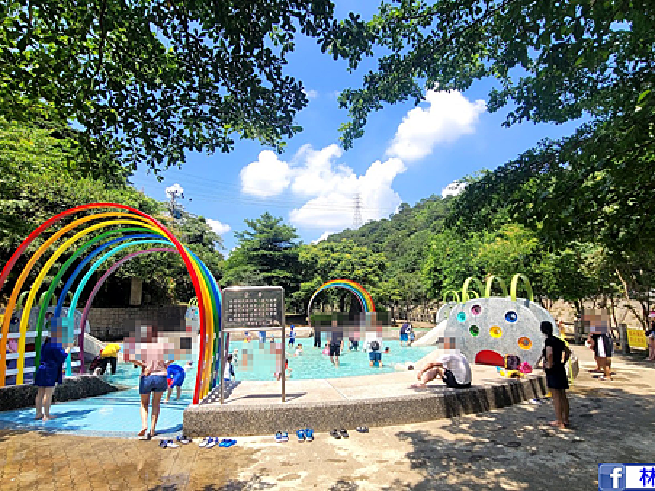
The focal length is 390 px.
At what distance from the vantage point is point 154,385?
600cm

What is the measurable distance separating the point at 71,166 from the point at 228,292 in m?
2.89

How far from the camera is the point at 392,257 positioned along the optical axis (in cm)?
6411

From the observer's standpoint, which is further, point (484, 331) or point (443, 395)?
point (484, 331)

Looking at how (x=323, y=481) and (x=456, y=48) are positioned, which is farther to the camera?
(x=456, y=48)

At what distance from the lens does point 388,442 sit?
5656 millimetres

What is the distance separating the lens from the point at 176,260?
31.0 m

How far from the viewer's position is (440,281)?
2907 centimetres

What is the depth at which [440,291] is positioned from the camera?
2910 centimetres

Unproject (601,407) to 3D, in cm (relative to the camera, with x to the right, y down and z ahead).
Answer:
(522, 309, 746)

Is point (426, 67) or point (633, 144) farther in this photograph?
point (426, 67)

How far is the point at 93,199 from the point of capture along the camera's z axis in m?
22.3

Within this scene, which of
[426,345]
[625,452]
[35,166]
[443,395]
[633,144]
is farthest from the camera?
[426,345]

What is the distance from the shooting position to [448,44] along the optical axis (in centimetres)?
578

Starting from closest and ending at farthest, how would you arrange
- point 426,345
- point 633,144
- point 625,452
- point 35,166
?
point 633,144 → point 625,452 → point 35,166 → point 426,345

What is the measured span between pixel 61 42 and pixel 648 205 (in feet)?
22.3

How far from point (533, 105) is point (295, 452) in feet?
22.7

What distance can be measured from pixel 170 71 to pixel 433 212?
69.2 metres

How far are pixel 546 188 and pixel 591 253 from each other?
13.9 meters

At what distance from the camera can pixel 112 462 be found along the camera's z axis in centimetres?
506

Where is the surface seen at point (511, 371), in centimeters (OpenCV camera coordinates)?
(400, 273, 848)

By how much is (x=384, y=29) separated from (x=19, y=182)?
9795 millimetres

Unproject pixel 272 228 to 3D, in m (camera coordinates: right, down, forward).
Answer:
(-4.91, -1.47, 34.52)
